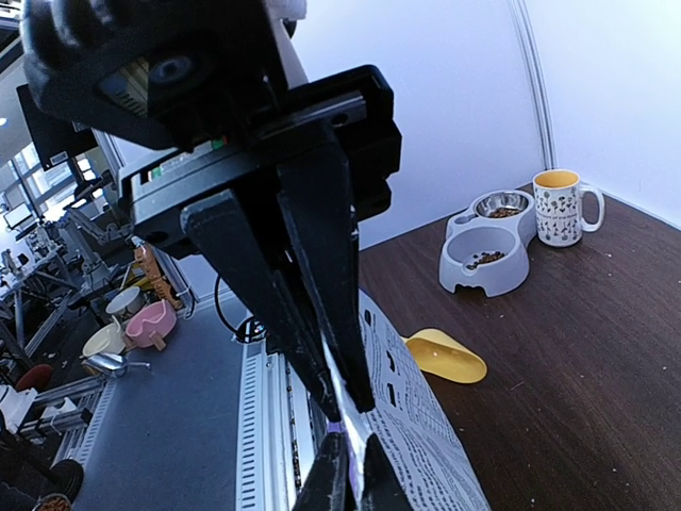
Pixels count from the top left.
Along the camera's viewing axis, the surface at [341, 360] is 4 inches out.
Going straight from the surface at [570, 42] to the surface at [169, 350] covers 44 inches.
From the lens, the surface at [169, 350] is about 28 inches away.
The distance between the lens and the surface at [502, 490] is 11 inches.
